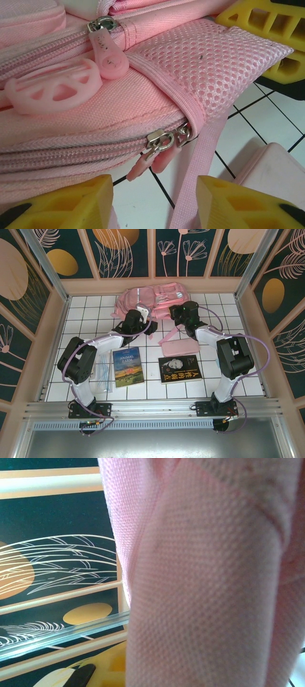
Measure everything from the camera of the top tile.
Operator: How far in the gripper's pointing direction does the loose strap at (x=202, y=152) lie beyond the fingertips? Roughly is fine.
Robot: Close to 0.14 metres.
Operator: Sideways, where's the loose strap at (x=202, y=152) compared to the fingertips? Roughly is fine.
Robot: It comes to 0.07 metres right.
